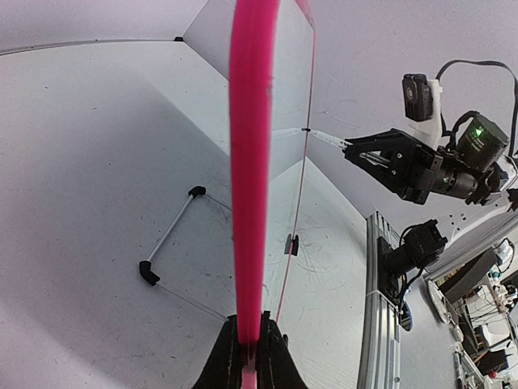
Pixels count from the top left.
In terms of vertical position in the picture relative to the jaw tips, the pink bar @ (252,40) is further up.
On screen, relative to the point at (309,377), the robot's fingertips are higher.
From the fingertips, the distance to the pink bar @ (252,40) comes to 9.3 cm.
